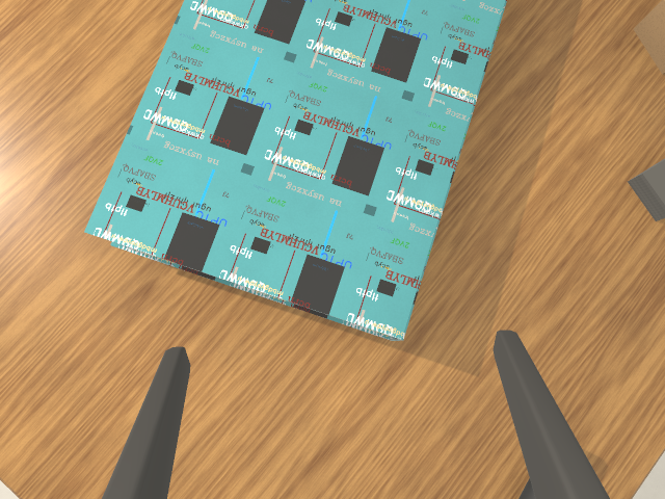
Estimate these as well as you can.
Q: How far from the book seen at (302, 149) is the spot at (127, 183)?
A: About 8.4 cm.
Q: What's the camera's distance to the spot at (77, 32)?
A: That's 30.5 cm.
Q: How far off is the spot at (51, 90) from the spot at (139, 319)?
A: My estimate is 13.7 cm.
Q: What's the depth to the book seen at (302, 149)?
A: Maybe 26.2 cm.
